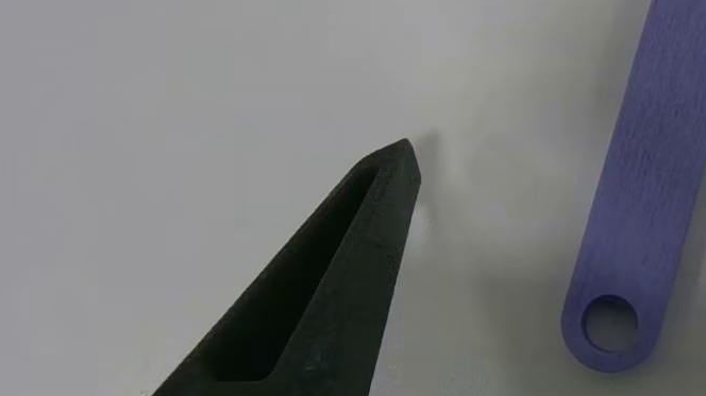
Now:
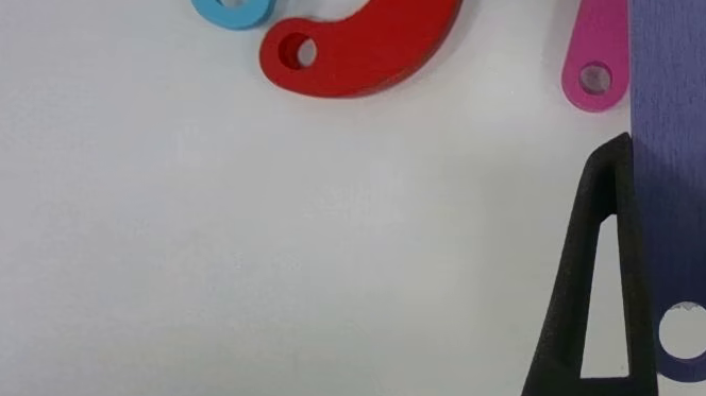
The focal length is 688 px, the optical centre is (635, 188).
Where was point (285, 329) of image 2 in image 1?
out of view
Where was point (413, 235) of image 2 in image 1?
out of view
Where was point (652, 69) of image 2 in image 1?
moved
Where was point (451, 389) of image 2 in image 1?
out of view
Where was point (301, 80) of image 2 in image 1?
out of view
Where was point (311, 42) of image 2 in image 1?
out of view
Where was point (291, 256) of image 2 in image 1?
out of view
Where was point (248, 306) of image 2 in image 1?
out of view
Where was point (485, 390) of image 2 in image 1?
out of view
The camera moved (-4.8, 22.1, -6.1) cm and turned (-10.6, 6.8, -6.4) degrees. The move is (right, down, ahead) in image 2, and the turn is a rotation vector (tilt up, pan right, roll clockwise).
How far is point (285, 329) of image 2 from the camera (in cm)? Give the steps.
Match in image 1: out of view, so can't triangulate
Depth by eye: about 18.0 cm
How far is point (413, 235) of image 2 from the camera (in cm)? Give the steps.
Match in image 1: out of view, so can't triangulate
Depth by eye: about 18.3 cm
